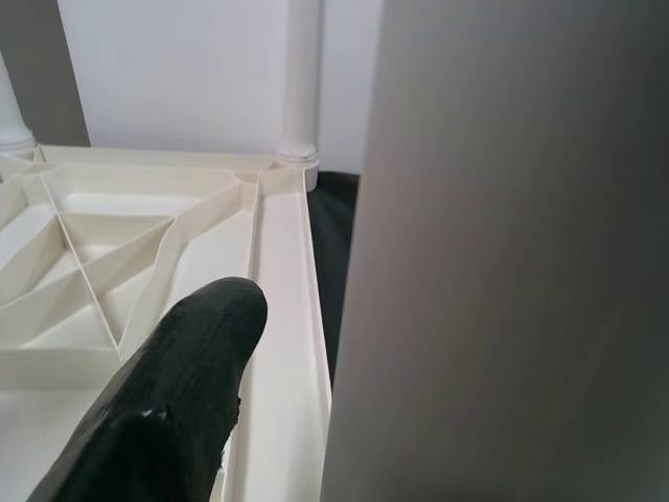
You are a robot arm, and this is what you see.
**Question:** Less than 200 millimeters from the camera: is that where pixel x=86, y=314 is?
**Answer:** no

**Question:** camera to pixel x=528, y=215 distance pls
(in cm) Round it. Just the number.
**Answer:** 7

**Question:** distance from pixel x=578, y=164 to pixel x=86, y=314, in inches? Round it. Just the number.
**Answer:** 13

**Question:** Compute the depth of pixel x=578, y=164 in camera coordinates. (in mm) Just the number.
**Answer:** 64

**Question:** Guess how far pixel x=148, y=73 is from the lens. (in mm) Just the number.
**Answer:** 512

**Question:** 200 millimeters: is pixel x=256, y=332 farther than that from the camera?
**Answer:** no

